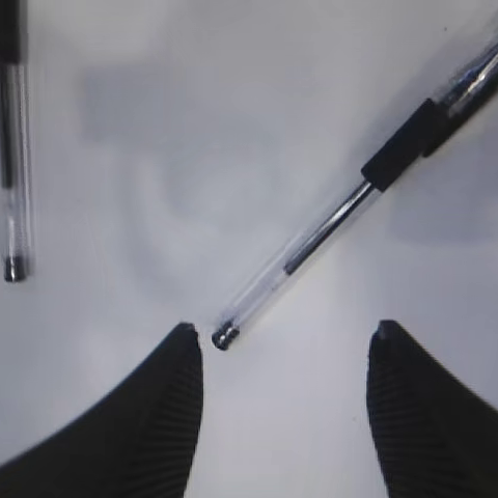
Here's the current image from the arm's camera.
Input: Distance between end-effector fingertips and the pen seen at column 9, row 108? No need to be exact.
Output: 15 centimetres.
